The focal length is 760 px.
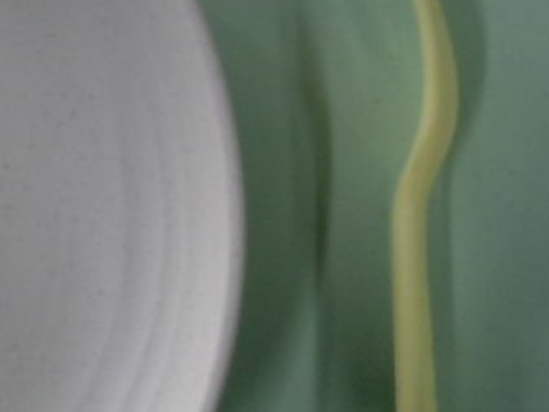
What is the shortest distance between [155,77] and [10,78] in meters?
0.032

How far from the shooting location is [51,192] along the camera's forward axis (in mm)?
165

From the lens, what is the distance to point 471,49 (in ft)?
0.520

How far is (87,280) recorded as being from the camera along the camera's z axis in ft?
0.541

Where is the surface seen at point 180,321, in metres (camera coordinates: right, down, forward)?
(-0.019, 0.023, 0.153)

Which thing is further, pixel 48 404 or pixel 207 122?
pixel 48 404

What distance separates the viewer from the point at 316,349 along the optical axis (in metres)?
0.163

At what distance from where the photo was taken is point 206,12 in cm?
16.3

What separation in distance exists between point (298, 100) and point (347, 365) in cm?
5.8

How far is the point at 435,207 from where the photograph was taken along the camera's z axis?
0.156m

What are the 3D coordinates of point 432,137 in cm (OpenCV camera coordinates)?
(3.3, -1.5, 15.8)

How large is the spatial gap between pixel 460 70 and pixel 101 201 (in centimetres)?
8.0

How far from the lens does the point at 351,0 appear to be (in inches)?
6.32

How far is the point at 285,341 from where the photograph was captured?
165 millimetres

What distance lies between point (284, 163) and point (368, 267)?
0.029 meters

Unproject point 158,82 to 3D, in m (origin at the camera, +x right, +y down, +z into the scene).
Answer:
(-0.022, -0.024, 0.154)

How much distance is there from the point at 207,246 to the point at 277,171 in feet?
0.083

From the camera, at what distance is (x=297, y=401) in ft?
0.541

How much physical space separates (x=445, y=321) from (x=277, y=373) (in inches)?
1.51
